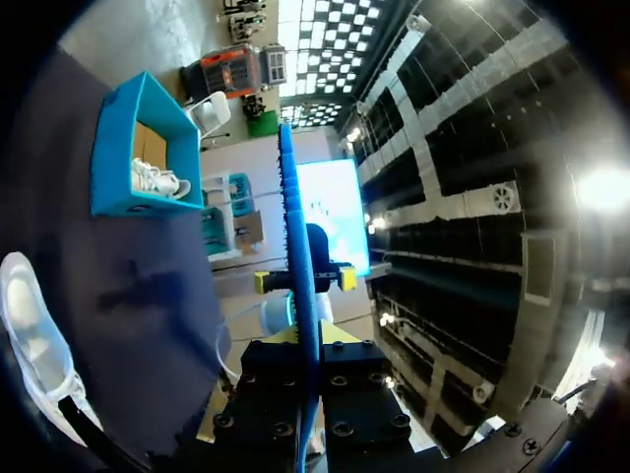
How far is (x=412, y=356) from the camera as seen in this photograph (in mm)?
5373

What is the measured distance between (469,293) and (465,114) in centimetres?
381.7

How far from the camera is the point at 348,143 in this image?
23.836 feet

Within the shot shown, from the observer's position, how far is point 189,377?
459mm

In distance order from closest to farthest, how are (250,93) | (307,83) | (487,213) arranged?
(250,93) < (487,213) < (307,83)

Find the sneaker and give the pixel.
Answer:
[34, 341]

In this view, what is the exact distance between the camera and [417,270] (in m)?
5.192

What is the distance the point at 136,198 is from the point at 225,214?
1535 millimetres

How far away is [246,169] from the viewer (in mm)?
2251

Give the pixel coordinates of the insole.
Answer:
(297, 266)

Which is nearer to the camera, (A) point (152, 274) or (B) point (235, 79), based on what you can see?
(A) point (152, 274)

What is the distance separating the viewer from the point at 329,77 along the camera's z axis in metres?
5.482

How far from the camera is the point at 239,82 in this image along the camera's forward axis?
2.186m

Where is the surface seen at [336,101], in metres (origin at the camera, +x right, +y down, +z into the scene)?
(0.892, -5.407, 6.736)

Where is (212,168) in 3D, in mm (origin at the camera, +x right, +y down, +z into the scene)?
(-1253, -912, 2254)

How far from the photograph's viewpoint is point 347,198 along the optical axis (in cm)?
173.7

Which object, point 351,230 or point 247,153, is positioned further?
point 247,153

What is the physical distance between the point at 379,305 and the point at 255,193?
638.5cm

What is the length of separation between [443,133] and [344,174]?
3724 mm
